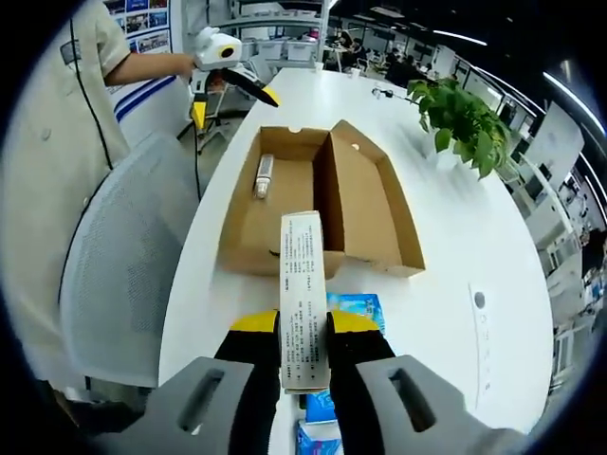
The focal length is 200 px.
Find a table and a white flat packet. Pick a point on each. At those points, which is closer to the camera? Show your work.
Table: at (455, 256), depth ≈ 34.3 cm
White flat packet: at (303, 294), depth ≈ 11.1 cm
Comparison: 11.1 < 34.3
Answer: white flat packet
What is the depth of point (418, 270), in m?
0.268
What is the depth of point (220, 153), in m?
1.655
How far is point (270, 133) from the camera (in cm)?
39.7
